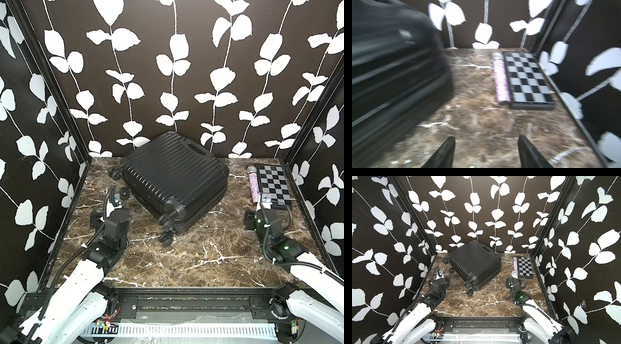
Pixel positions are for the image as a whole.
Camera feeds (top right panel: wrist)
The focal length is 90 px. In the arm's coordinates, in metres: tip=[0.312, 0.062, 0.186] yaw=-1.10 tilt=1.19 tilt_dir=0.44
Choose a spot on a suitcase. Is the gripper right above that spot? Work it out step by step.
Suitcase: at (388, 65)
Spot straight below the gripper: (480, 160)
Error right in the image ≈ -0.155 m
Error up in the image ≈ 0.095 m
Image right, in the arm's axes = (cos(yaw), sin(yaw)) = (cos(-1.10), sin(-1.10)) = (0.454, -0.891)
Image up, in the arm's axes = (-sin(yaw), cos(yaw)) = (0.891, 0.454)
Move = error right * image right + error up * image up = -0.155 * (0.454, -0.891) + 0.095 * (0.891, 0.454) = (0.014, 0.181) m
Target = tip + move = (0.312, 0.062) + (0.014, 0.181) = (0.326, 0.243) m
Length of the move = sqrt(0.014^2 + 0.181^2) = 0.182 m
Lined up (within 0.02 m)? 0.182 >= 0.02, so no
